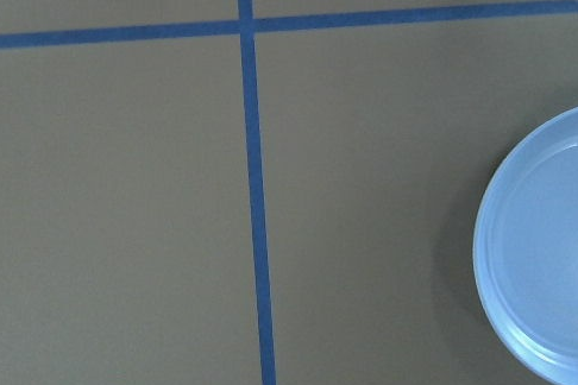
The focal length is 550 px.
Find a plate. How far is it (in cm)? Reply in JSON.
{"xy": [557, 237], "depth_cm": 39.2}
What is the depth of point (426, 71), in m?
0.388
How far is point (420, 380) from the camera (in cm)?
39.5
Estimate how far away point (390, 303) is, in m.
0.393
